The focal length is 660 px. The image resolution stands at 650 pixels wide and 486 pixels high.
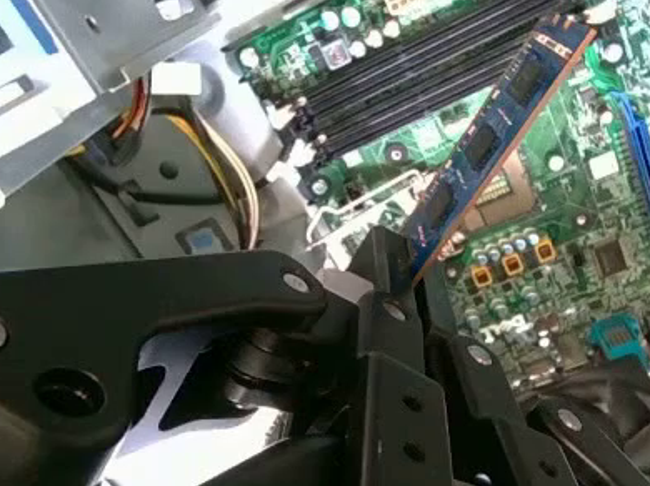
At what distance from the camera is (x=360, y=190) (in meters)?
0.340

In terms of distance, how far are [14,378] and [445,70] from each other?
27.9cm

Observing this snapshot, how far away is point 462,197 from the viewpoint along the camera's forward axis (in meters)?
0.141

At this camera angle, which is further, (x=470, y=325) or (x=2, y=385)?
(x=470, y=325)

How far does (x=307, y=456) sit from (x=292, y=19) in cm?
26.9

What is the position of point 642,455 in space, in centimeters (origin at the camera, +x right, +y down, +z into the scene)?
(13.7, 9.2, 26.9)

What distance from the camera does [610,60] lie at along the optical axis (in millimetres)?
310

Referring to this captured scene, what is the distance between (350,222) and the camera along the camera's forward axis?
33.4 cm

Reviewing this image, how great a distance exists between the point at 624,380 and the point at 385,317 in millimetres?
241

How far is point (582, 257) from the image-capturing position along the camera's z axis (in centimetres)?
35.1

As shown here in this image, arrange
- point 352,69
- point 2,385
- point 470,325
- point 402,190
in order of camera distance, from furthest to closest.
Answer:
1. point 470,325
2. point 402,190
3. point 352,69
4. point 2,385

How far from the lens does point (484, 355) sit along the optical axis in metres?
0.123

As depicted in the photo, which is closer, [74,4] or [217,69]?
[74,4]

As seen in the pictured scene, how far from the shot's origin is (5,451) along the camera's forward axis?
0.213ft

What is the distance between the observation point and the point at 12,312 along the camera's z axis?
0.077 meters

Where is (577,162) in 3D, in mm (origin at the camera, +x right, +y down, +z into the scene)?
(130, -41, 334)

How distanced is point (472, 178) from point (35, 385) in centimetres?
9.8

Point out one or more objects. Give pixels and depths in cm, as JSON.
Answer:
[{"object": "slim blue-green ram stick", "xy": [497, 143], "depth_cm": 13.5}]
